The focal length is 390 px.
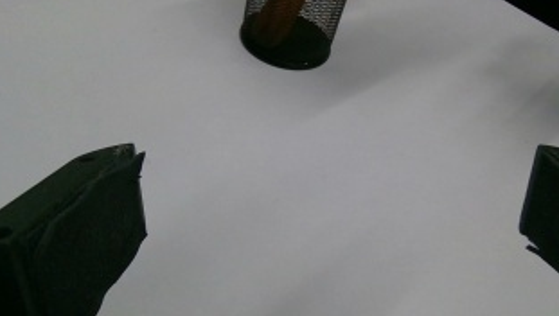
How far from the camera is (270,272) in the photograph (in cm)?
21.0

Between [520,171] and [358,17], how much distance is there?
0.227 meters

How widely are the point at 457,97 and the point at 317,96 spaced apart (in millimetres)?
142

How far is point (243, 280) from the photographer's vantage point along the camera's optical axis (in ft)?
0.670

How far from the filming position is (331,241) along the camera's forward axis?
0.229 metres

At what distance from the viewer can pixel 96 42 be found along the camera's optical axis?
30.3 centimetres

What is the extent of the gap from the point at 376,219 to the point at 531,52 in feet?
1.175

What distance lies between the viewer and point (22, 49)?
28.2cm

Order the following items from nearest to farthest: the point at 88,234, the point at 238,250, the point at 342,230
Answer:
the point at 88,234 < the point at 238,250 < the point at 342,230

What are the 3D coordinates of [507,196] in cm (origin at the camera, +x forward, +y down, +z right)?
(28.1, 2.9, 17.2)

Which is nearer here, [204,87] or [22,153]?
[22,153]

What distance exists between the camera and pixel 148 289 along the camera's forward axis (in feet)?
0.632

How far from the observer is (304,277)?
0.211 m

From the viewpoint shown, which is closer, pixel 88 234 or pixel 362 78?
pixel 88 234

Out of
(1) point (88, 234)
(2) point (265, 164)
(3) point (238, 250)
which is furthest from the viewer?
(2) point (265, 164)

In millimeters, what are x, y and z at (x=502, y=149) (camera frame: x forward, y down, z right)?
(317, -7, 189)

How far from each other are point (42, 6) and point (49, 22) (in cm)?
2.3

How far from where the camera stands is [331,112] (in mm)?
305

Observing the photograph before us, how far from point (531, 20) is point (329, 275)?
1.665 feet

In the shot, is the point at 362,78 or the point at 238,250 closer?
the point at 238,250

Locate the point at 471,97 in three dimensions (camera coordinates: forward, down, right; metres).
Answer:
(0.359, -0.058, 0.184)

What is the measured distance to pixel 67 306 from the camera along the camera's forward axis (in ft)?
0.217

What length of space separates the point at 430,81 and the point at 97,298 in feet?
1.158
